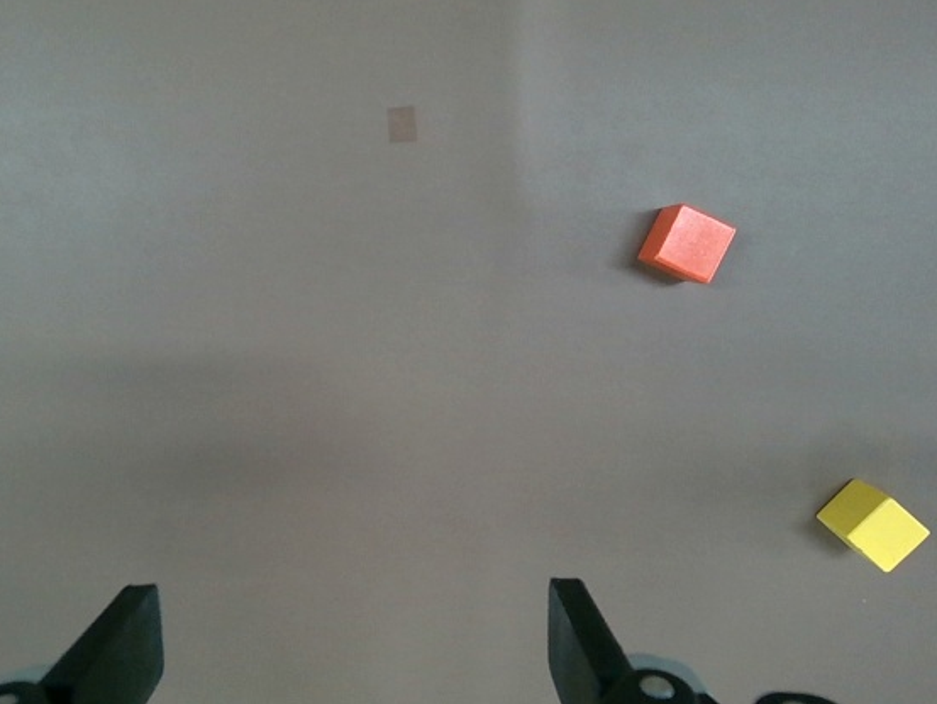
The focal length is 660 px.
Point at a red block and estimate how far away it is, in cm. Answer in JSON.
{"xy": [687, 243], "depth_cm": 51.8}
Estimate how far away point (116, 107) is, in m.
0.57
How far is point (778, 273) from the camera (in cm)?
56.4
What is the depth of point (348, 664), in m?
0.63
